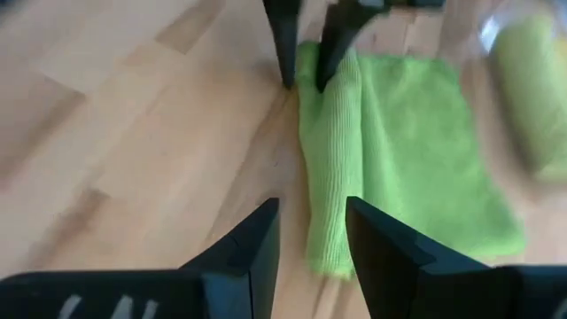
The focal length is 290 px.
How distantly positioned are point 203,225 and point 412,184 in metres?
0.163

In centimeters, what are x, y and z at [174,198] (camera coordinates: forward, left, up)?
(19.5, 7.7, -2.6)

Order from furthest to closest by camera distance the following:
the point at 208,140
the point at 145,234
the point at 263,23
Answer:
the point at 263,23
the point at 208,140
the point at 145,234

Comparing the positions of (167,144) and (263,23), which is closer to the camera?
(167,144)

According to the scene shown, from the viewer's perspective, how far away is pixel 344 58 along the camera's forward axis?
247 millimetres

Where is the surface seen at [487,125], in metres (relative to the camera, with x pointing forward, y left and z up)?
(0.273, -0.192, 0.034)

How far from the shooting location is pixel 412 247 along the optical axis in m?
0.066

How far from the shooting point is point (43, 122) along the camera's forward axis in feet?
0.656

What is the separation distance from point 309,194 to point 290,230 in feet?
0.099

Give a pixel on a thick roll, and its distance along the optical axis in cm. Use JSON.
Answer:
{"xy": [327, 168], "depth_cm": 20.4}

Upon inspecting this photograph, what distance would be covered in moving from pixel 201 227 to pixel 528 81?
31.5 centimetres

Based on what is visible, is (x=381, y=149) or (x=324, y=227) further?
(x=381, y=149)

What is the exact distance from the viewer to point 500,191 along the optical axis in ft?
0.804

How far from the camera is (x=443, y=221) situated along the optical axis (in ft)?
0.725

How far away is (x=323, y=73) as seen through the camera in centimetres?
23.5

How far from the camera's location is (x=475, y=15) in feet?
1.121

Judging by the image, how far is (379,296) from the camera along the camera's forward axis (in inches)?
3.01

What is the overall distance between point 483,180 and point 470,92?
9.9cm
